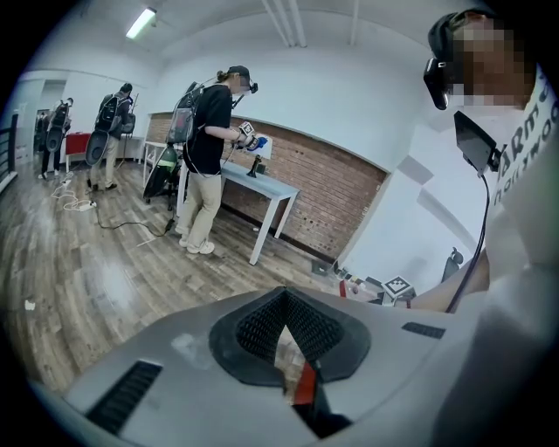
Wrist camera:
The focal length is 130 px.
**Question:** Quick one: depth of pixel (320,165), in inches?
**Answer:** 60.1 in

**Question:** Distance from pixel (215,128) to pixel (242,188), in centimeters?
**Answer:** 123.7 cm

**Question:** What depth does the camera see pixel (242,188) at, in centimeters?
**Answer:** 184.5 cm

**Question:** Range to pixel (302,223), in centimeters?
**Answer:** 177.0 cm

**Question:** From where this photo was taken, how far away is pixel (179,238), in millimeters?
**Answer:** 1077 mm

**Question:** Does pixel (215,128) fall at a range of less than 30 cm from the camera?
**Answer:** No

